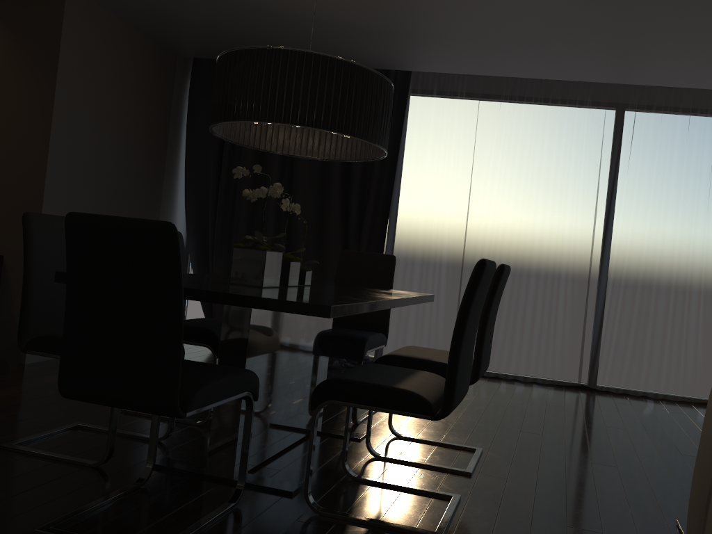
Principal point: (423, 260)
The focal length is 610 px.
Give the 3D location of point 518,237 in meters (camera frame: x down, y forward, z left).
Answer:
(-0.21, 5.37, -0.83)

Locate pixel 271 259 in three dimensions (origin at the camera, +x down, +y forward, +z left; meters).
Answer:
(-0.01, 2.49, 0.62)

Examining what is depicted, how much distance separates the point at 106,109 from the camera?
14.8 ft

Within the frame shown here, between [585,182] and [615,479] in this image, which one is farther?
[585,182]

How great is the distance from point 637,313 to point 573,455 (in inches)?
90.5

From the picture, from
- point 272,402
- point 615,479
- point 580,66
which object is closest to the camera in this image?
point 272,402

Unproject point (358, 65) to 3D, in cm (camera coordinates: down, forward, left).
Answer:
(-81, 252, 27)

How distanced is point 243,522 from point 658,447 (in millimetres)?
2537

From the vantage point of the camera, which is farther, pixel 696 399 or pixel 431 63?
pixel 696 399

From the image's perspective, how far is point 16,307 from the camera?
13.2ft

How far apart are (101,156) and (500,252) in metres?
3.25

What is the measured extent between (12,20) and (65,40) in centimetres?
42

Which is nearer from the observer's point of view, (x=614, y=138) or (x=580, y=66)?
(x=580, y=66)

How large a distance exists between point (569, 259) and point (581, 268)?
5.2 inches

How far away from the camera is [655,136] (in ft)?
17.0

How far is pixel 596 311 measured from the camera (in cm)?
526

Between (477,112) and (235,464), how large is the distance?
391 centimetres

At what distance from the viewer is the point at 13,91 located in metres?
4.07

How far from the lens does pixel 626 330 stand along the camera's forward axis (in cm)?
520

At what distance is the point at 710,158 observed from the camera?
511cm

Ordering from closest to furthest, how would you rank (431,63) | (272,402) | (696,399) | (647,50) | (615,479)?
(272,402) < (615,479) < (647,50) < (431,63) < (696,399)

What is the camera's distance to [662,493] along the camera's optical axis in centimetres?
279

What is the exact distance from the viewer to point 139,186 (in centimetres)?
499
